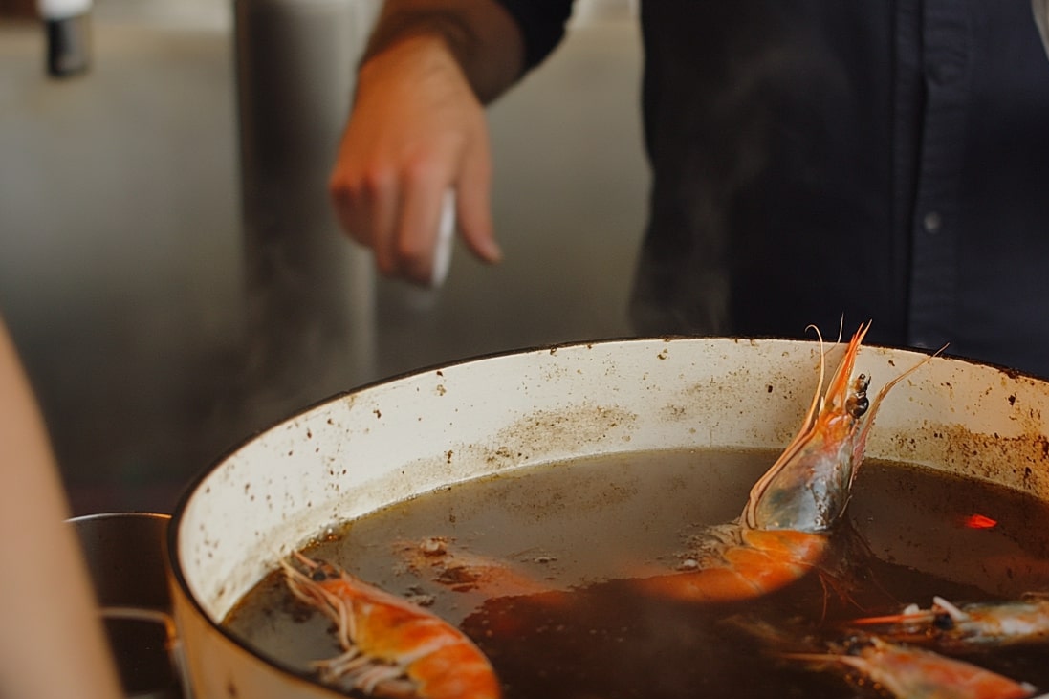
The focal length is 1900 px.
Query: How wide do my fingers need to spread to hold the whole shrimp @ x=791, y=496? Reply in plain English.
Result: The true width of the whole shrimp @ x=791, y=496 is 4.5 cm.
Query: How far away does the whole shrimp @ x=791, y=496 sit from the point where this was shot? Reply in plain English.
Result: The distance between the lens and the whole shrimp @ x=791, y=496 is 100.2 cm.
